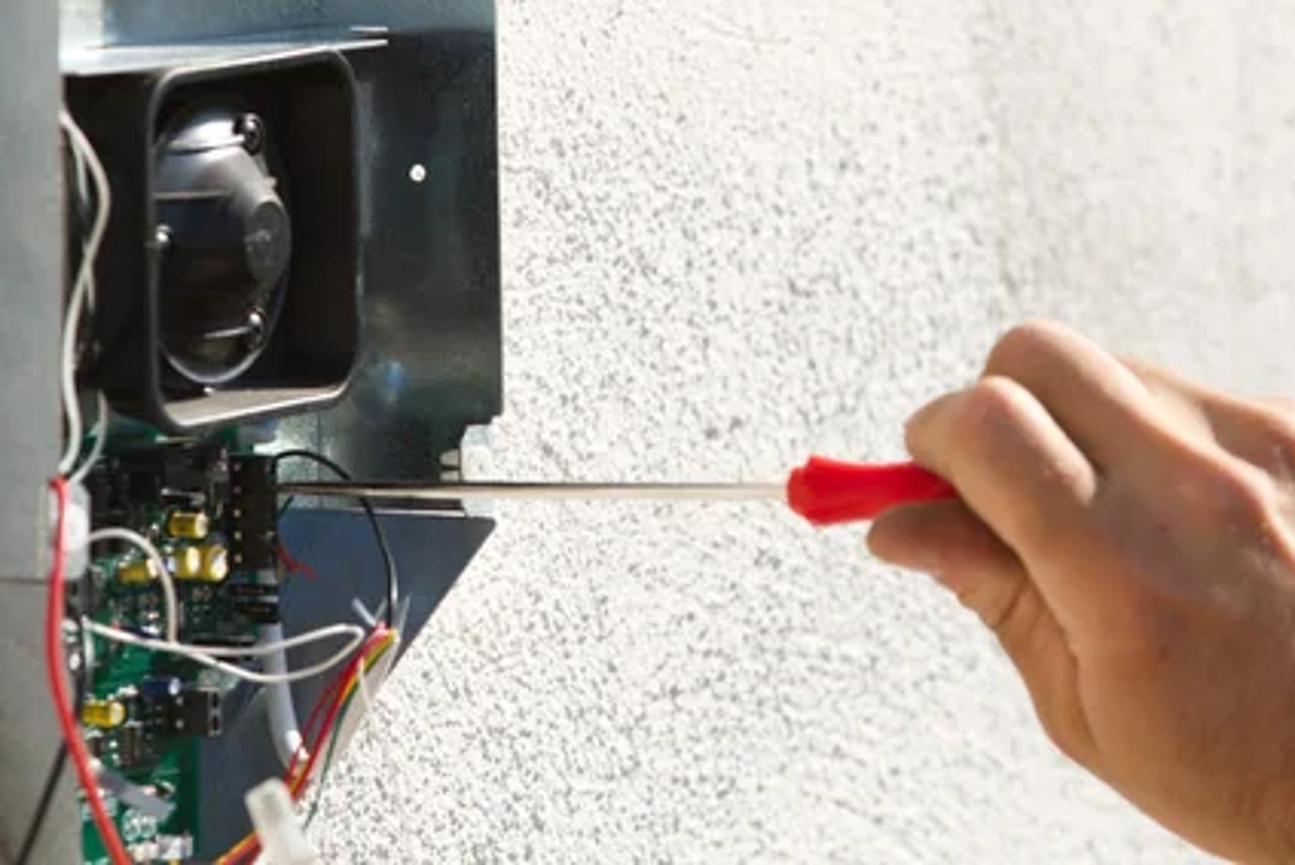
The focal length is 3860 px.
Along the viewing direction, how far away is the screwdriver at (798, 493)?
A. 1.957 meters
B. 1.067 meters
B
